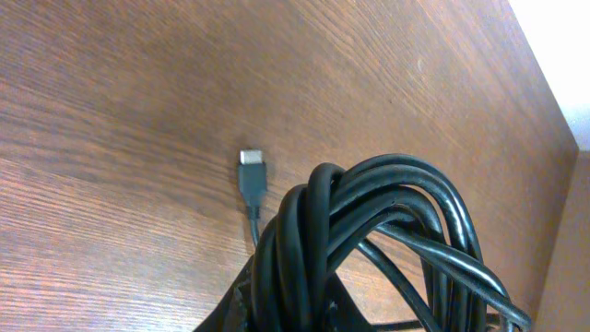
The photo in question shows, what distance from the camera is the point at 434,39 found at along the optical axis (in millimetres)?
344

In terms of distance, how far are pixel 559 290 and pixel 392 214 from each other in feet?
2.89

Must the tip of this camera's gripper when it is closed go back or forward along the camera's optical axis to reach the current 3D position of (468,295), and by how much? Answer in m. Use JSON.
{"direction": "forward", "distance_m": 0.023}

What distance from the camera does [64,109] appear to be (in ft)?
0.52

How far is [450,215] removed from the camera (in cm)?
11.4

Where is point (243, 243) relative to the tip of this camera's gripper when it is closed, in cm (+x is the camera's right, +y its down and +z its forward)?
(-3.9, 2.5, 13.5)

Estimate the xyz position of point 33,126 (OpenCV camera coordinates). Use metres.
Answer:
(-0.135, -0.021, 0.153)

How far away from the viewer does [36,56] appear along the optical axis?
0.15m

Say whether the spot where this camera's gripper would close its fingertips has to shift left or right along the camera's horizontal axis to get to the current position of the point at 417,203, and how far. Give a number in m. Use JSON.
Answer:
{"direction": "right", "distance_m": 0.045}

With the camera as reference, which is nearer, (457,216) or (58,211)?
(457,216)

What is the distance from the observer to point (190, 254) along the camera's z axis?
208 mm

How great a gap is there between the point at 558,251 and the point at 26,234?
98.1 centimetres

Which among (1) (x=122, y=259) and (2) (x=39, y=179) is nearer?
(2) (x=39, y=179)

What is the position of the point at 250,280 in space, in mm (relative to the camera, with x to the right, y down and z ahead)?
(-11, 28, 75)

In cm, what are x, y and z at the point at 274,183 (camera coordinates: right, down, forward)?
(-1.7, 1.4, 24.0)

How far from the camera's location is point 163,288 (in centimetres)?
19.9

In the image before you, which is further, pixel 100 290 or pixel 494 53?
pixel 494 53

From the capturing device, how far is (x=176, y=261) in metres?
0.20

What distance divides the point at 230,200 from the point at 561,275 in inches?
34.15

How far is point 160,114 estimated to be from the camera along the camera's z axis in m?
0.19

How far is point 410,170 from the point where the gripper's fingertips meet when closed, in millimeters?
53

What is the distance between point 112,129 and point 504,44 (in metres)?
0.53

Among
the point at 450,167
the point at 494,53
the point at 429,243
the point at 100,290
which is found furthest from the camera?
the point at 494,53

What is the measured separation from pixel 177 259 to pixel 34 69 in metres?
0.13

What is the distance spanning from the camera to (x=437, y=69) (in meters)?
0.35

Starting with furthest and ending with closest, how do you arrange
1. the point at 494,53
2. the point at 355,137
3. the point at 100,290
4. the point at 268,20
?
1. the point at 494,53
2. the point at 355,137
3. the point at 268,20
4. the point at 100,290

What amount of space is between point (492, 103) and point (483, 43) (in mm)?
92
